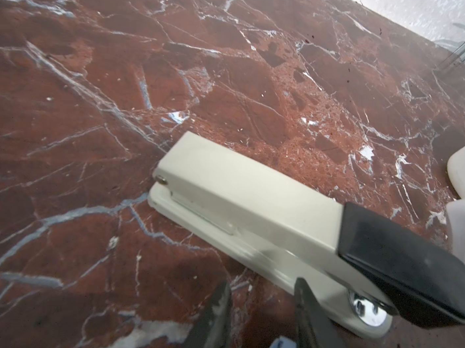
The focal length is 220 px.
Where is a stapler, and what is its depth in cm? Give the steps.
Position in the image: (376, 274)
Endpoints: (161, 159), (458, 324)
Span in pixels = √((458 − 161)² + (324 − 159)²) = 340 px
True span ≈ 13.4 cm
Depth = focal length × true span / span in pixels = 220 × 13.4 / 340 = 8.7 cm
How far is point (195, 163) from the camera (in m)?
0.098
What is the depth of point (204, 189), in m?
0.093
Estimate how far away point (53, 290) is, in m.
0.086
